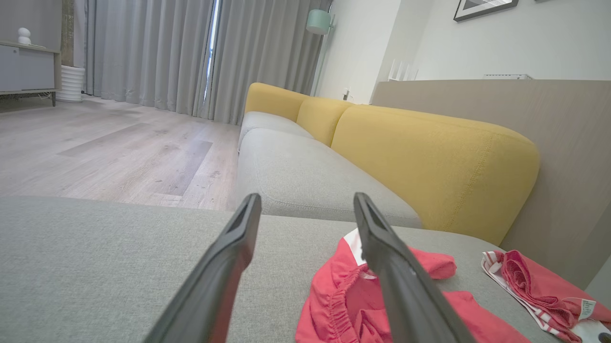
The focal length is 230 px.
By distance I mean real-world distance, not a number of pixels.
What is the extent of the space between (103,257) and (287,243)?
0.712 feet

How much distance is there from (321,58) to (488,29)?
226.4 centimetres

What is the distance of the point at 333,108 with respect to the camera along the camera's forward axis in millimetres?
1761

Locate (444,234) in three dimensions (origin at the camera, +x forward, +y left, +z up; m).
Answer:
(0.579, -0.347, -0.130)

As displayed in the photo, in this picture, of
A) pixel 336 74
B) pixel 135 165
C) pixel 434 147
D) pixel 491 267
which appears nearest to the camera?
pixel 491 267

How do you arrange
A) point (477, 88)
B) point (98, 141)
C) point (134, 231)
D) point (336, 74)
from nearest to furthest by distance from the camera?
point (134, 231) < point (477, 88) < point (98, 141) < point (336, 74)

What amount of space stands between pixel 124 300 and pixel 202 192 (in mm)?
1100

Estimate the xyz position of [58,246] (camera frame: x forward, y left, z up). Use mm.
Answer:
(239, 267, -69)

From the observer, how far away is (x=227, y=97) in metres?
3.29

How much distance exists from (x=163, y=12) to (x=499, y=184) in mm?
3763

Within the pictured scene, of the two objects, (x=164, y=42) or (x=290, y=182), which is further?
(x=164, y=42)

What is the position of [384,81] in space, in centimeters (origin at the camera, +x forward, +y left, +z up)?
(175.7, -59.9, 76.7)

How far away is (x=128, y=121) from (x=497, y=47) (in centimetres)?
290.9

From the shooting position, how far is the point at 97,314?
18.3cm

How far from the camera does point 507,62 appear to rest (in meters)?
1.19

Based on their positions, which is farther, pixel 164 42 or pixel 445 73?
pixel 164 42

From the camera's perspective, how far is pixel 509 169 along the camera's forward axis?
69.2cm

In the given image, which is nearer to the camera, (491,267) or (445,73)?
(491,267)

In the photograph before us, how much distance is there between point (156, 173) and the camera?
1306 millimetres

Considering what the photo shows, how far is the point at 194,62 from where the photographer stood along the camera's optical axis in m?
3.03

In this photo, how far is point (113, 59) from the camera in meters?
2.78

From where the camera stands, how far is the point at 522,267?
363 mm

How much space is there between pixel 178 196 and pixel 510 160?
4.331 ft
